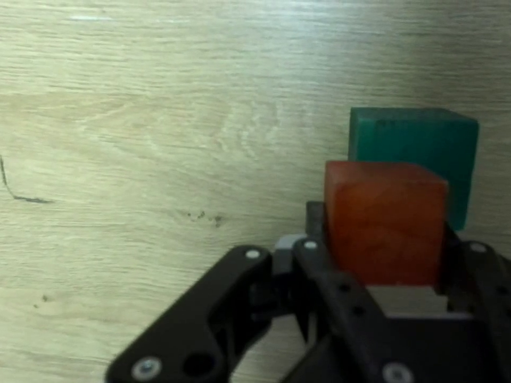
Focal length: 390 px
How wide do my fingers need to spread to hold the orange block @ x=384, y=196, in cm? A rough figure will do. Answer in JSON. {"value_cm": 4}
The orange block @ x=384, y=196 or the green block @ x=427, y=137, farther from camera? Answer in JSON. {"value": "green block"}
